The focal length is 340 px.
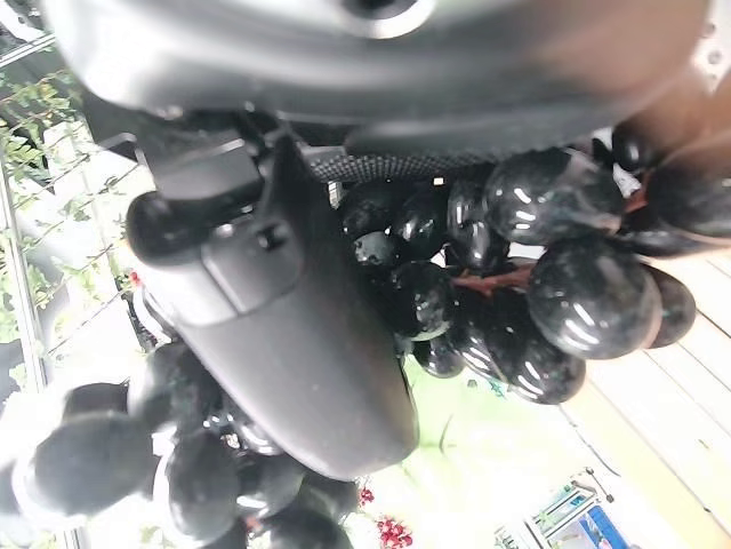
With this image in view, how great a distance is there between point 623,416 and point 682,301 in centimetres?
55.5

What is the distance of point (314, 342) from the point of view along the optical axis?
6.9 cm

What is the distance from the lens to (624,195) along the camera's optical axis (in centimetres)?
7.8

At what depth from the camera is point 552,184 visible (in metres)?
0.072

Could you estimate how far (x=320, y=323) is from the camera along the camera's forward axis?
0.067 meters

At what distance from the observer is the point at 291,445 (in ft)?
0.269

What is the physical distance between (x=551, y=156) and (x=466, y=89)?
0.117 ft

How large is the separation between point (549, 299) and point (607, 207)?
0.022 m

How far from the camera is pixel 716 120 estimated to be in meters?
0.070

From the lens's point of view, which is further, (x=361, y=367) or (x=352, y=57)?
(x=361, y=367)

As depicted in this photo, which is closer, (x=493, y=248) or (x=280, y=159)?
(x=280, y=159)

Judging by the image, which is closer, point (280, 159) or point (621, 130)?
point (280, 159)

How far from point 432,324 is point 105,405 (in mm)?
81

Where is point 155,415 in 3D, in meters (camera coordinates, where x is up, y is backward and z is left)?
(-0.031, -0.081, 0.049)

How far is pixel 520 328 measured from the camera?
86 mm

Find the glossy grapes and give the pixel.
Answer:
[548, 276]

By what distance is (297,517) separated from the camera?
0.317 feet

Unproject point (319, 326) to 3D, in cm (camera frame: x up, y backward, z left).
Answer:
(-0.9, -6.7, 0.9)
